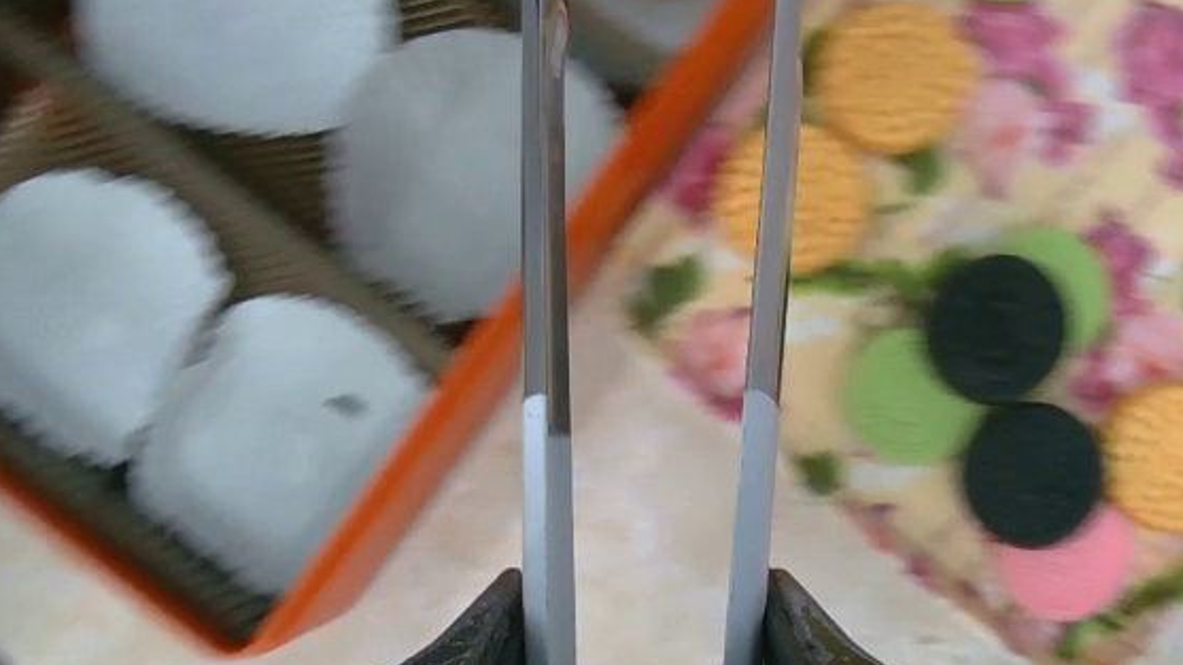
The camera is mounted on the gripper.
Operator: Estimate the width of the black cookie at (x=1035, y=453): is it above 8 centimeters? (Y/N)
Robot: N
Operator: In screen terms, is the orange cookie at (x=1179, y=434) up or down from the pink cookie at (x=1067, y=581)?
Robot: Up
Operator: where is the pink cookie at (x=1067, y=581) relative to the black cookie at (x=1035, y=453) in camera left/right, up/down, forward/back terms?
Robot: Right 1.6 centimeters, down 4.1 centimeters and forward 1.3 centimeters
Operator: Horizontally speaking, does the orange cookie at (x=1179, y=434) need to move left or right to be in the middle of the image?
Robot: Left
